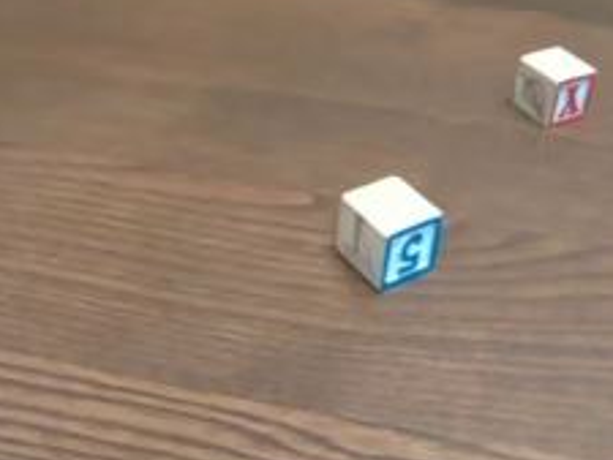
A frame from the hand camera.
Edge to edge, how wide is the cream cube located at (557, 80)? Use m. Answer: 0.040
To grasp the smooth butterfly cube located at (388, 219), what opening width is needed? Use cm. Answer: 4.7
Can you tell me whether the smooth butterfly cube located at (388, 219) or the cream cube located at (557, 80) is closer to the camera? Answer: smooth butterfly cube
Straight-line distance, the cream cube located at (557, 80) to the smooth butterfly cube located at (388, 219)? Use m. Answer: 0.160
